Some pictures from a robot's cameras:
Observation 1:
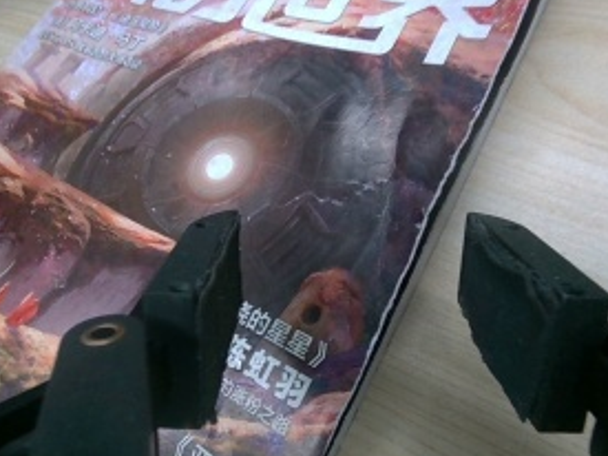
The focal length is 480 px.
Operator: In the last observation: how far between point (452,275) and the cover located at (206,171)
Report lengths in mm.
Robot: 77
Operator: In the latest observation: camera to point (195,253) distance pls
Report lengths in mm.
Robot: 80
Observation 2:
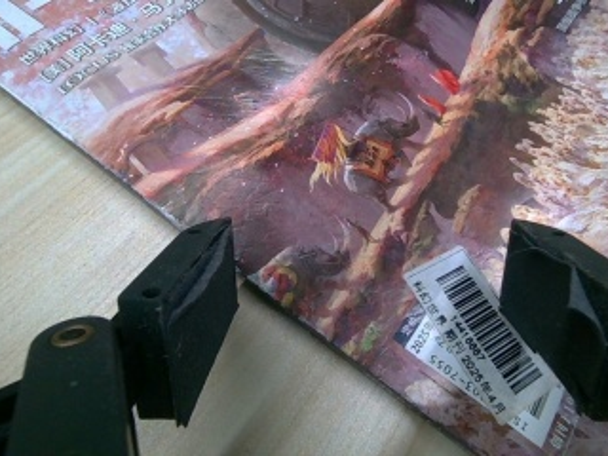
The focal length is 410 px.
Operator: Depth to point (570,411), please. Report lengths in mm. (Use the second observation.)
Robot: 91
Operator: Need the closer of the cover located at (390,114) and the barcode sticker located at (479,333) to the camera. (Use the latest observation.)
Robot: barcode sticker
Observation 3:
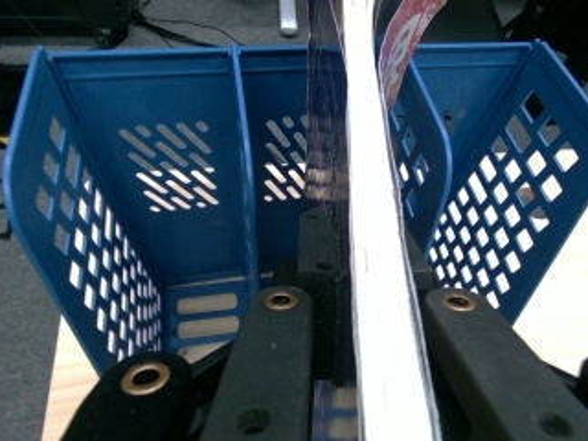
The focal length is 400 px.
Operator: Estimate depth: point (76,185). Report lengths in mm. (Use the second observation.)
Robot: 123
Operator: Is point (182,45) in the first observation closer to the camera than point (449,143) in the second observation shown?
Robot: No.
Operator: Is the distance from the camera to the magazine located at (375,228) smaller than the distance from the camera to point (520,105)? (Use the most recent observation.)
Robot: Yes.
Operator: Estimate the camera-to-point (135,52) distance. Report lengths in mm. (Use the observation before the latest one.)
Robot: 136
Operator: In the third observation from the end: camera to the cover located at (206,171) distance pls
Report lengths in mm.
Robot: 145
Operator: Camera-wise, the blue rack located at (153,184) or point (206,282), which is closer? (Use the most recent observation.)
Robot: blue rack located at (153,184)
